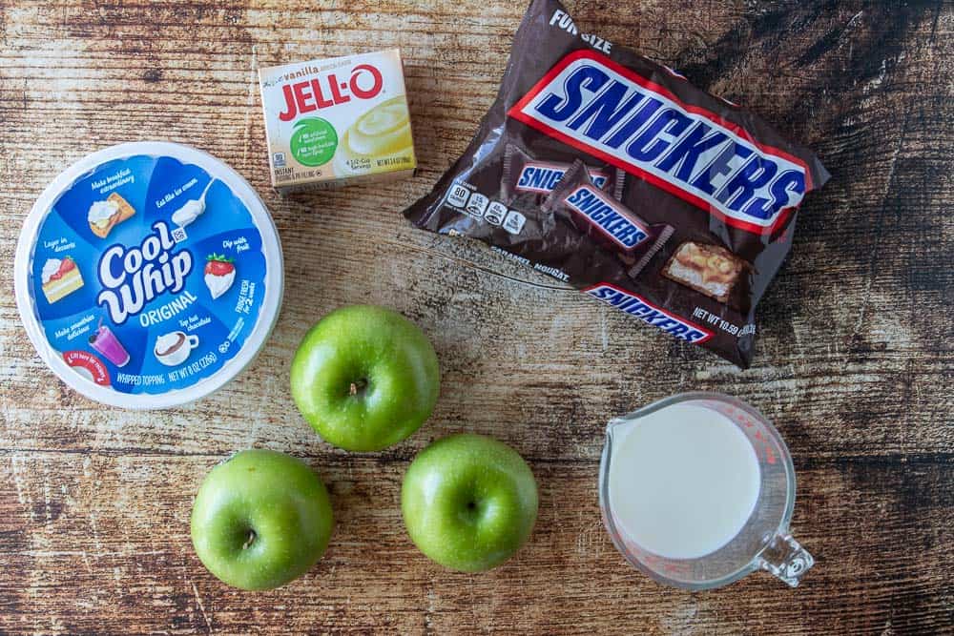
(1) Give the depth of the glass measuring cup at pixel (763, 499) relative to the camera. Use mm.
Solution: It's roughly 553 millimetres from the lens.
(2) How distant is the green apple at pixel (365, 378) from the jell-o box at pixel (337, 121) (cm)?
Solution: Straight line: 14.8 centimetres.
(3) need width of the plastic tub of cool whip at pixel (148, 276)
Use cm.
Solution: Around 15.9 centimetres, I'd say.
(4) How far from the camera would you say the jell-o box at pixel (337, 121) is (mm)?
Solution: Roughly 560 millimetres.
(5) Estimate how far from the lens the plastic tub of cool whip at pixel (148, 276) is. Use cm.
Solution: Maybe 54.3 centimetres.
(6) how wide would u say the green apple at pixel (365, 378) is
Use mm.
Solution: 82 millimetres
